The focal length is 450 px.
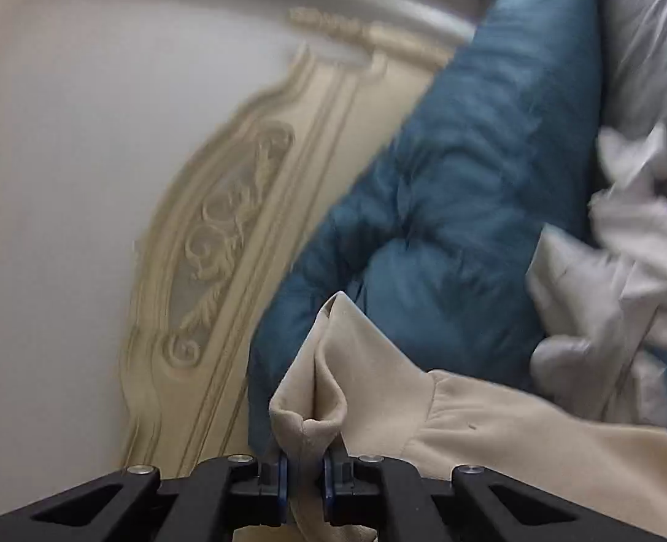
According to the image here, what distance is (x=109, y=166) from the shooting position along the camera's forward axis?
4.001ft

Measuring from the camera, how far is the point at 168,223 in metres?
1.10

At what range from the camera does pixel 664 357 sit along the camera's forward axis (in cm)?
37.8

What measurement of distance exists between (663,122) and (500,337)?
1.349 ft

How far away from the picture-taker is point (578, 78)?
0.66 metres

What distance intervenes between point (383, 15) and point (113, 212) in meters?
1.23

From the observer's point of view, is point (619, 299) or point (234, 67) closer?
point (619, 299)

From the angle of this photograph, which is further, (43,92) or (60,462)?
(43,92)

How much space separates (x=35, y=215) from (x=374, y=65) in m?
1.17

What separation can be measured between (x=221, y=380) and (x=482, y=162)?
71.3cm

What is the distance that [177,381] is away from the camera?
98.4 centimetres

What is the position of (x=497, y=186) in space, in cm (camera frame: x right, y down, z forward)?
(24.2, -12.8, 63.8)

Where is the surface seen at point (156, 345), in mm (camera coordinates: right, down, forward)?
(-415, 170, 1008)

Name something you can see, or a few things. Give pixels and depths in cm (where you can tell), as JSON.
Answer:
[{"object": "carved cream headboard", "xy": [239, 226], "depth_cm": 115.3}, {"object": "beige sleeve cuff", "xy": [325, 391]}, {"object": "blue duvet", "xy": [466, 201], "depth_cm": 66.1}]

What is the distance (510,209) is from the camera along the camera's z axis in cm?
61.3

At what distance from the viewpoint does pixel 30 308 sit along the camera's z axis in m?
1.04

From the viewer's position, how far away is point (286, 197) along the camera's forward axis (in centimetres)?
119.9
